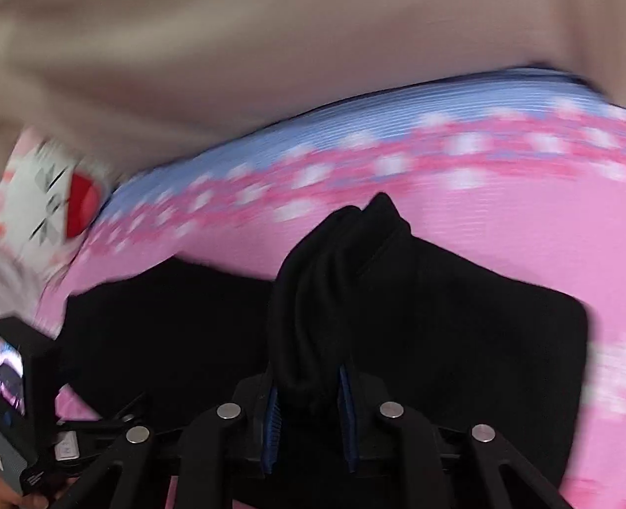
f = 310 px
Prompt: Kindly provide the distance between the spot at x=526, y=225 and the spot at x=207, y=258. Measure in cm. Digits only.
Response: 35.8

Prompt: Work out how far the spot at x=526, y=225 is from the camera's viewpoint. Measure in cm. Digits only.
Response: 22.6

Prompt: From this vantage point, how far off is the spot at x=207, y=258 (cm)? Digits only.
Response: 36.7

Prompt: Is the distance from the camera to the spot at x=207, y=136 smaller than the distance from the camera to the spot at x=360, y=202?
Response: no

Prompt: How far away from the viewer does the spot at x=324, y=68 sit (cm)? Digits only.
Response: 31.8

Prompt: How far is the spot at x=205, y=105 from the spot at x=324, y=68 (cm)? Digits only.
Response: 19.0

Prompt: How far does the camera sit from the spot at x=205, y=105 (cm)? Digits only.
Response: 39.5

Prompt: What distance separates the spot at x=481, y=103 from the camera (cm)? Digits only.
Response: 33.1

